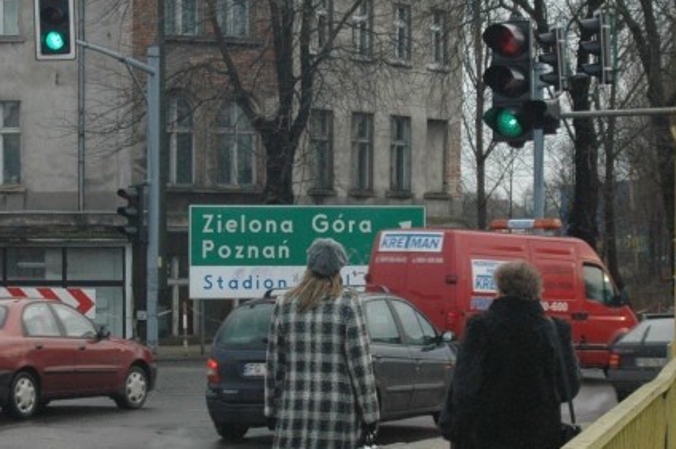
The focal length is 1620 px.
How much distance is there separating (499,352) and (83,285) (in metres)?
34.4

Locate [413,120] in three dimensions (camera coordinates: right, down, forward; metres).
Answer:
(2.16, -2.99, 46.89)

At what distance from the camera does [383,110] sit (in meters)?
45.6

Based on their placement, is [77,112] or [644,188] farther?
[644,188]

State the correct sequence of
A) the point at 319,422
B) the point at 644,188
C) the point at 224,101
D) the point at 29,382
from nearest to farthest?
1. the point at 319,422
2. the point at 29,382
3. the point at 224,101
4. the point at 644,188

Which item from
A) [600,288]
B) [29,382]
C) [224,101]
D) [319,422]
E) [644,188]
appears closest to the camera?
[319,422]

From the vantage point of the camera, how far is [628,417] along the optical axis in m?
7.31

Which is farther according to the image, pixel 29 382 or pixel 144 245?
pixel 144 245

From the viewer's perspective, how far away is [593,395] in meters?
24.5

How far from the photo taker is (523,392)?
25.8 feet

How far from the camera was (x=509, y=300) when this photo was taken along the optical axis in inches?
313

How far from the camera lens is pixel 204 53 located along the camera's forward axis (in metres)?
41.9

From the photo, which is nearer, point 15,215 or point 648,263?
point 15,215

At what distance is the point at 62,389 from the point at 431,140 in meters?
29.7

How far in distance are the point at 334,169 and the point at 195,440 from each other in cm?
2802

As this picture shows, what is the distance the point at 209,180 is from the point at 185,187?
664mm

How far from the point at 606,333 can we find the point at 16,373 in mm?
13479

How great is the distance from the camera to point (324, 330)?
26.7 ft

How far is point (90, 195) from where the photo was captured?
41.9 meters

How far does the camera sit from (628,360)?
2140cm

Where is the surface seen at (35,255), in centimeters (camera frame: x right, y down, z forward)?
(-779, 79, 4141)

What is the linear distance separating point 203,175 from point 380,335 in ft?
86.1

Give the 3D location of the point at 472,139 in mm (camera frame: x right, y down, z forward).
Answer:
(5511, -3491, 67363)
